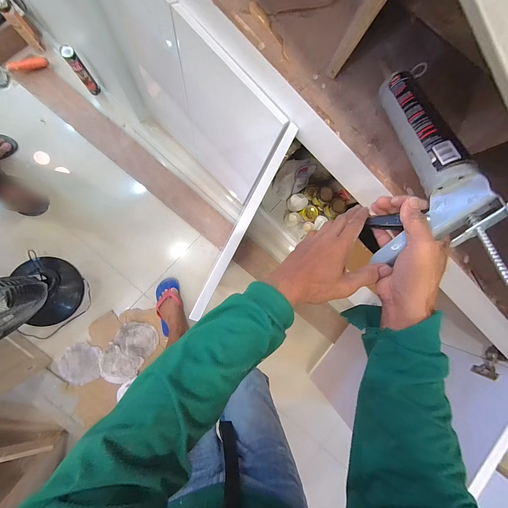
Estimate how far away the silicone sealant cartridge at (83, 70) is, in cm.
98.5
